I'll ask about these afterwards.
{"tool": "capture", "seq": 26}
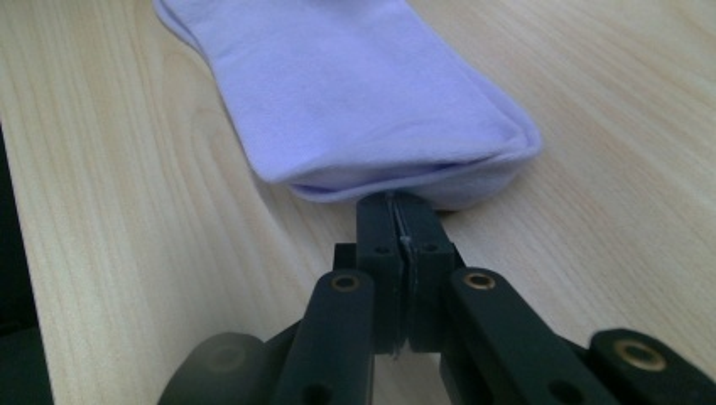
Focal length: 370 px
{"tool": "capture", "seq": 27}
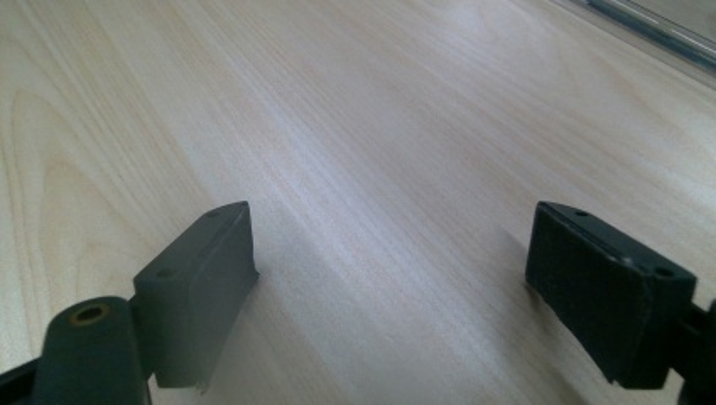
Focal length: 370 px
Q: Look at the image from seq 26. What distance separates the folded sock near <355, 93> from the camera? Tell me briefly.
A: Its depth is about 11.6 cm.
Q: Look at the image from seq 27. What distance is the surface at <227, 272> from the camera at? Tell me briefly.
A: Maybe 7.5 cm.
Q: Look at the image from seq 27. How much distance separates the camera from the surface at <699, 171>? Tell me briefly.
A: It's 11.8 cm away.
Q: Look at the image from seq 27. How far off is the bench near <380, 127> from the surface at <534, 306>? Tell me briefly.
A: About 7.3 cm.
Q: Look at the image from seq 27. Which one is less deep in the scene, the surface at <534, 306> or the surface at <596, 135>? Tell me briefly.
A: Should be the surface at <534, 306>.
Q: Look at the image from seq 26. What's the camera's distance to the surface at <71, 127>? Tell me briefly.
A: Maybe 14.3 cm.
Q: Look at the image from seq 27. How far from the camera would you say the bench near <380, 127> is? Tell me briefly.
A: Around 12.8 cm.
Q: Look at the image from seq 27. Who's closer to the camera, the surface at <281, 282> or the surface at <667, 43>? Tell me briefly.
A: The surface at <281, 282> is the nearer one.
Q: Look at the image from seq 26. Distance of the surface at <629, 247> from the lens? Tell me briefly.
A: 10.7 cm.
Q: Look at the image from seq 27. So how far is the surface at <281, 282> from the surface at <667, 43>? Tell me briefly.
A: Estimated: 17.4 cm.
